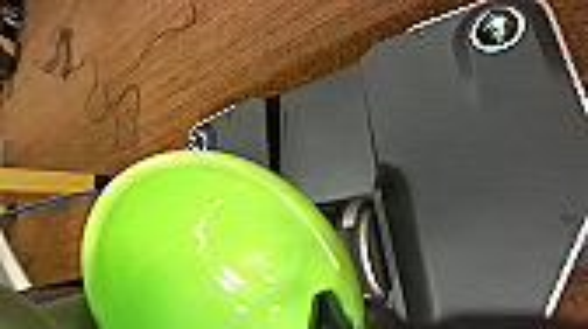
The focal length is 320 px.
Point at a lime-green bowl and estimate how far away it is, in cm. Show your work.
Location: (218, 246)
Edge pixels: (85, 239), (337, 239)
Apparent size = 337 - 85 = 252 px
Actual size ≈ 11.1 cm
Distance = focal length · actual size / apparent size = 320 · 11.1 / 252 = 14.1 cm
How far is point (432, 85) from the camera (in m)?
0.426
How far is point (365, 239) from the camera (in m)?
0.353
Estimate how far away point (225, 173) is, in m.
0.132
